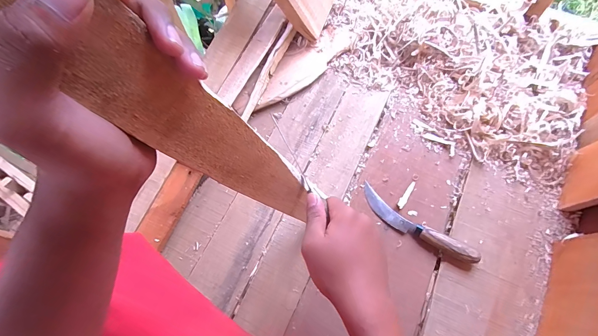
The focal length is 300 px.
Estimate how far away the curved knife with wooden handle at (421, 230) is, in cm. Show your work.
Edges: (364, 191), (477, 262)
True span ≈ 22.5 cm
Span in the image = √((477 - 364)² + (262 - 191)²) = 133 px
Depth = focal length × true span / span in the image = 300 × 22.5 / 133 = 50.8 cm
